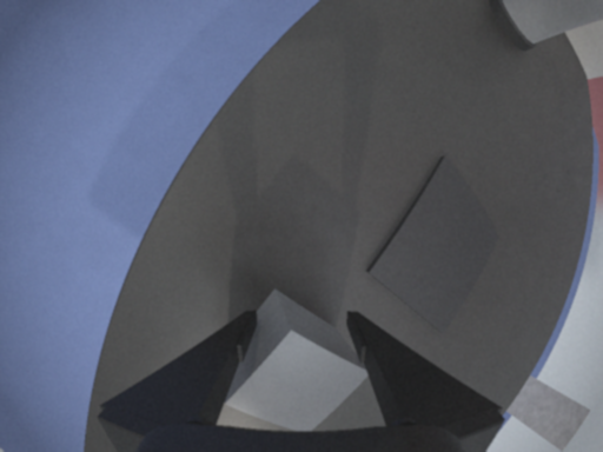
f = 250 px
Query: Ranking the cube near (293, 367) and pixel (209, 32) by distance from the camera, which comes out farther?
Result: Pixel (209, 32)
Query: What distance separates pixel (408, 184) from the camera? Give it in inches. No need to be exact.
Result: 6in
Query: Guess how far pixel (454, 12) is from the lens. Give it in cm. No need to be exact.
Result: 15cm
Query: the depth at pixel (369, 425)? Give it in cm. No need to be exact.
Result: 17cm
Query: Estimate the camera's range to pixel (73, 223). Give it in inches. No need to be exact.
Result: 32in
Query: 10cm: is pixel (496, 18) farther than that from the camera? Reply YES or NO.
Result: YES
